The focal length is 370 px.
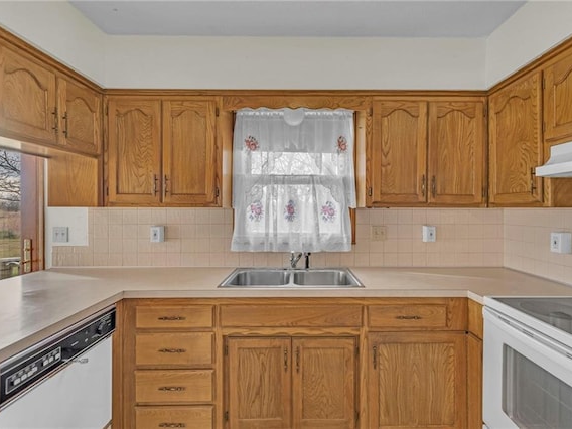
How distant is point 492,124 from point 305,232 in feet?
4.30

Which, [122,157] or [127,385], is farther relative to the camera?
[122,157]

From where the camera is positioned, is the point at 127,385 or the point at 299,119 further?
the point at 299,119

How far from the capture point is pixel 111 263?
2.56 metres

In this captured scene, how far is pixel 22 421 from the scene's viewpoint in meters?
1.20

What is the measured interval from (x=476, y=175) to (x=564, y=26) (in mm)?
865

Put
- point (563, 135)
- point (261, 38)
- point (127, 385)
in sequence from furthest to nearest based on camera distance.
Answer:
point (261, 38) → point (127, 385) → point (563, 135)

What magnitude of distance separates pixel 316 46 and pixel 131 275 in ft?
5.84

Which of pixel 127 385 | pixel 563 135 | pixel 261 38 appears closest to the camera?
pixel 563 135

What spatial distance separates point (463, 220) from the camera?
8.26ft

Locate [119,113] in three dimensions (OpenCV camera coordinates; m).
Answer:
(-1.00, -0.61, 2.29)

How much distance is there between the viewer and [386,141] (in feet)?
7.35

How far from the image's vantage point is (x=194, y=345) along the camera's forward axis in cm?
192

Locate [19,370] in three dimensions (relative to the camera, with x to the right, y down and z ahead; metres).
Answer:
(-0.82, 0.48, 1.18)

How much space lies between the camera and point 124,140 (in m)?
2.29

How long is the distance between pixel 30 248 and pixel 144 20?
1.57 metres

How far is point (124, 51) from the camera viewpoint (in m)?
2.31

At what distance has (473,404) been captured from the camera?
71.9 inches

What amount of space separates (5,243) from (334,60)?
87.1 inches

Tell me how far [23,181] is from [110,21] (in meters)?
1.10

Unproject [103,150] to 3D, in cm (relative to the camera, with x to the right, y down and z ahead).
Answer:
(-110, -38, 228)

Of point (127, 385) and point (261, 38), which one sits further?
point (261, 38)

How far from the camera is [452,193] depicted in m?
2.23
